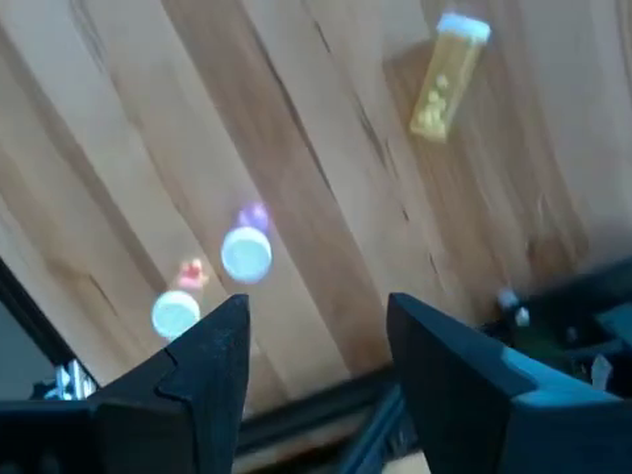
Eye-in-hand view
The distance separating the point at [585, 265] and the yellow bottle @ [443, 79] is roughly 18 cm.
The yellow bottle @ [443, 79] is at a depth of 26 cm.
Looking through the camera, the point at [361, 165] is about 28 cm away.
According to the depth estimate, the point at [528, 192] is 30 cm from the camera.
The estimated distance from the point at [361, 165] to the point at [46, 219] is 21 cm.
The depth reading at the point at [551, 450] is 5 cm.
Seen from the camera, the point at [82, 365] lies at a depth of 32 cm.
